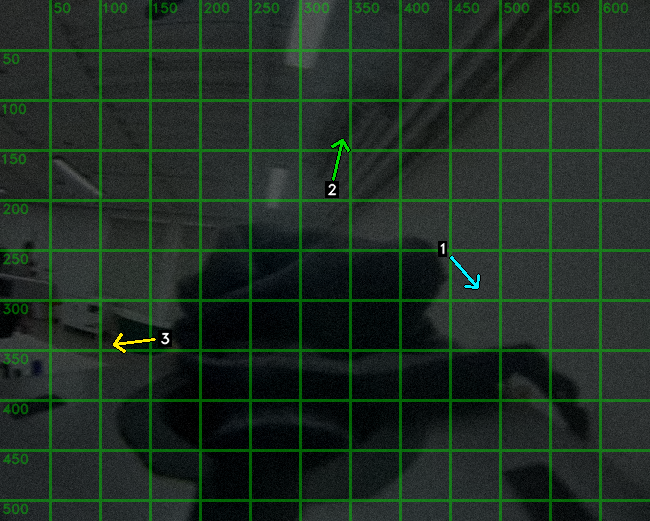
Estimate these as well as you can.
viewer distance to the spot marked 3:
9 ft
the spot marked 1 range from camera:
5 ft
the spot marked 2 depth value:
6 ft
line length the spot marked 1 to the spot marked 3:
16 ft
